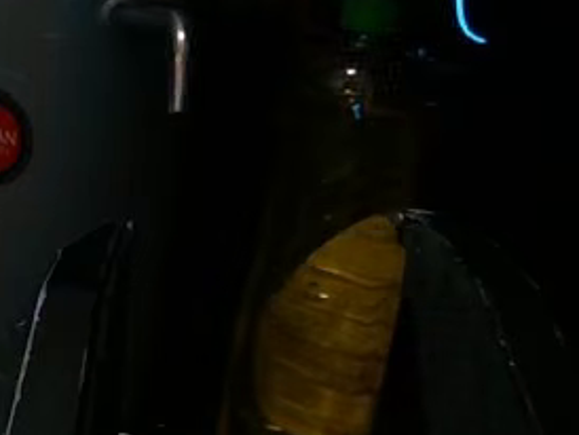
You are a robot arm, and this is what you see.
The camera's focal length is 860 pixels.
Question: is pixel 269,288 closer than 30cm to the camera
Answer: no

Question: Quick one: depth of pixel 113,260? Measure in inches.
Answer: 4in

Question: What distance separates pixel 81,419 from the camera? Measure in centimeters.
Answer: 7cm

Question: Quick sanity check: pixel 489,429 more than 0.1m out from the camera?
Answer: no

